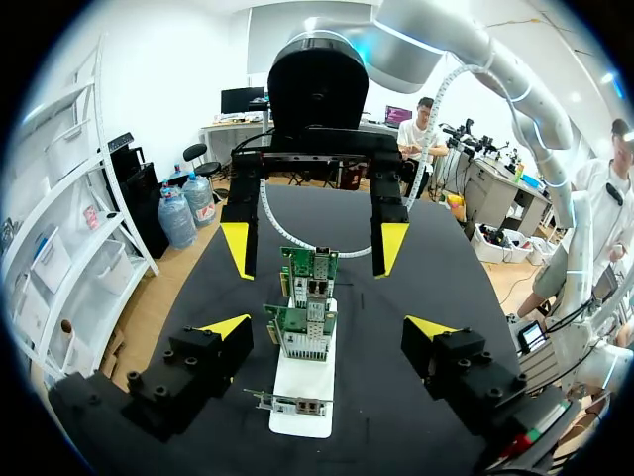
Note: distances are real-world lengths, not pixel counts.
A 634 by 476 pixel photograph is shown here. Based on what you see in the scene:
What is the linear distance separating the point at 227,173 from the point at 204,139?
599 mm

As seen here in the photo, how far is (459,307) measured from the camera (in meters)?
0.341

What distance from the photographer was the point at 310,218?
53.1cm

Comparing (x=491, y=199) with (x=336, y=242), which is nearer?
(x=336, y=242)

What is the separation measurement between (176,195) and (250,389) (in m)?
1.609

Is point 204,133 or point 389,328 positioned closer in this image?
point 389,328

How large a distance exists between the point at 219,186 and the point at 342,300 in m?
2.513

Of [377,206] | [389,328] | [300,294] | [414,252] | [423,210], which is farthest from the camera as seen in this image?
[423,210]

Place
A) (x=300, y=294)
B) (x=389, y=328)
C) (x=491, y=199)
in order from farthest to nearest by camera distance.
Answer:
(x=491, y=199), (x=389, y=328), (x=300, y=294)

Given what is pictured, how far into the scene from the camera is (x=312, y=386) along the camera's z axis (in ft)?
0.759

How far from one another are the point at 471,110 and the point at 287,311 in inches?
133.74

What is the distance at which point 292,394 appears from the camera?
0.720ft

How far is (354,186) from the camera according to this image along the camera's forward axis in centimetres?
223.9

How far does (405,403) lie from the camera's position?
21.5 cm

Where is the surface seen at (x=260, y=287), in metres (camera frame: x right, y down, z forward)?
(-0.121, 0.081, 0.361)

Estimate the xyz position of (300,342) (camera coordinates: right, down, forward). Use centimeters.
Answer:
(-2.9, 11.0, 20.9)

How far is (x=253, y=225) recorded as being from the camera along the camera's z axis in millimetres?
147

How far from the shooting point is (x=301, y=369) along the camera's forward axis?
0.248 metres

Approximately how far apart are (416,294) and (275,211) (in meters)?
0.400

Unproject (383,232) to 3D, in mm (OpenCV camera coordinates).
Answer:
(42, -7, 148)

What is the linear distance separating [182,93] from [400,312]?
2.665 meters

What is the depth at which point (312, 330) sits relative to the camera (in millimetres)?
189

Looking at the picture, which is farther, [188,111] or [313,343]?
[188,111]
